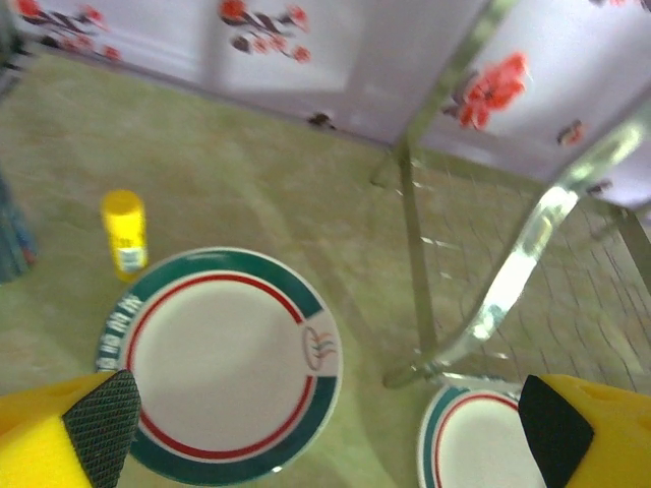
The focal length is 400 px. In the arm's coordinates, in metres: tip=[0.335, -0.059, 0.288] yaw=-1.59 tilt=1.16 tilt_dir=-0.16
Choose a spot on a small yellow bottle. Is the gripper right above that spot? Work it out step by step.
Small yellow bottle: at (123, 208)
Going straight down, the gripper lands at: (217, 475)
Offset right in the image ~ -0.104 m
Offset up in the image ~ 0.153 m
Image right, in the arm's axes = (cos(yaw), sin(yaw)) = (cos(-1.59), sin(-1.59)) = (-0.019, -1.000)
Image up, in the arm's axes = (-sin(yaw), cos(yaw)) = (1.000, -0.019)
Move = offset right * image right + offset up * image up = -0.104 * (-0.019, -1.000) + 0.153 * (1.000, -0.019) = (0.155, 0.101) m
Goal = tip + move = (0.335, -0.059) + (0.155, 0.101) = (0.490, 0.042) m
Distance to move = sqrt(0.155**2 + 0.101**2) = 0.185 m
Lined up (within 0.02 m)? 0.185 >= 0.02, so no
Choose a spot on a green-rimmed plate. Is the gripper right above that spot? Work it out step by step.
Green-rimmed plate: at (227, 340)
Going straight down, the gripper lands at: (217, 475)
Offset right in the image ~ -0.009 m, after correcting for the viewing angle (in raw pixels, the point is right of the landing spot)
Offset up in the image ~ 0.107 m
Image right, in the arm's axes = (cos(yaw), sin(yaw)) = (cos(-1.59), sin(-1.59)) = (-0.019, -1.000)
Image up, in the arm's axes = (-sin(yaw), cos(yaw)) = (1.000, -0.019)
Move = offset right * image right + offset up * image up = -0.009 * (-0.019, -1.000) + 0.107 * (1.000, -0.019) = (0.107, 0.007) m
Goal = tip + move = (0.335, -0.059) + (0.107, 0.007) = (0.442, -0.052) m
Distance to move = sqrt(0.107**2 + 0.007**2) = 0.107 m
Lined up (within 0.02 m)? 0.107 >= 0.02, so no
